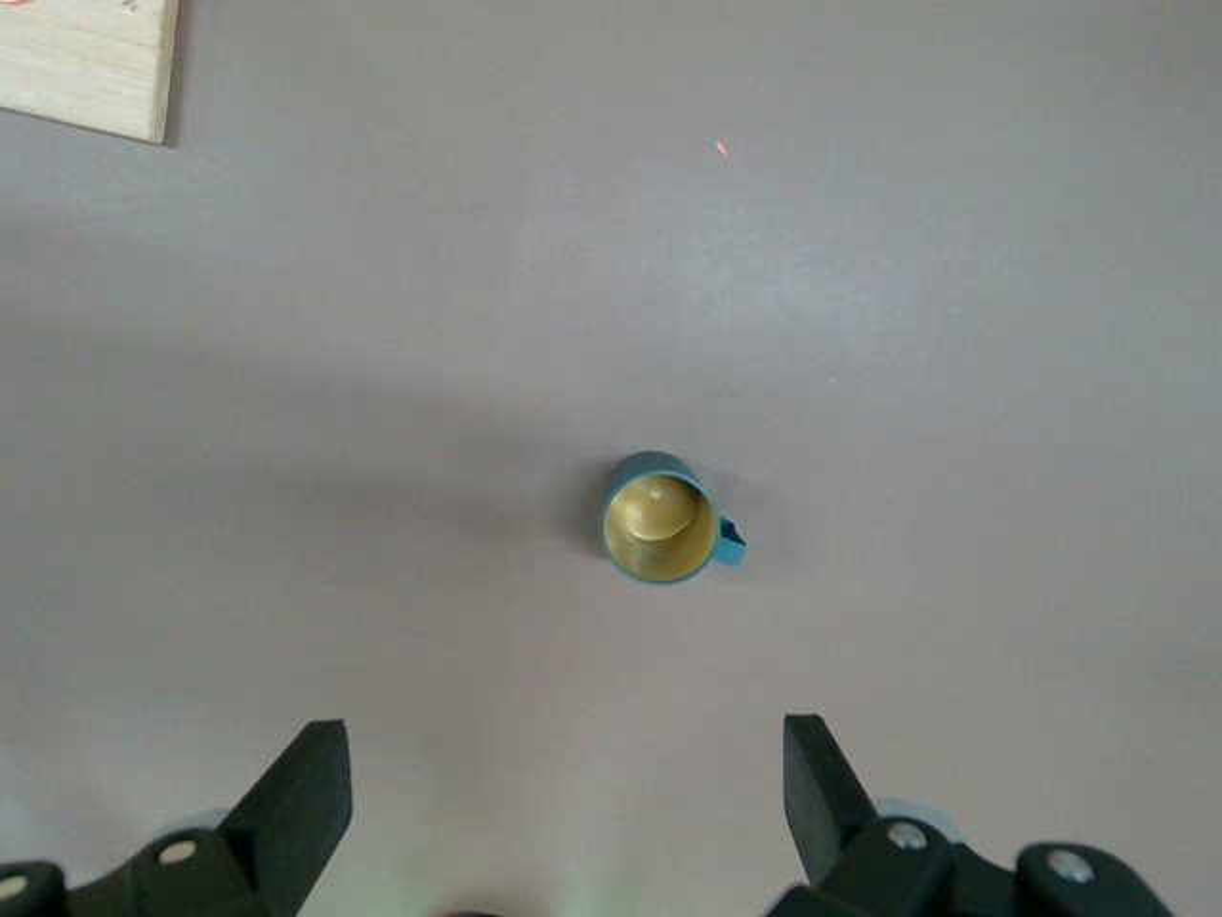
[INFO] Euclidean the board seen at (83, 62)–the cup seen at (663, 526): 0.546 m.
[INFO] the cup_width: 0.095 m.
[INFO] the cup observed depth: 0.598 m.
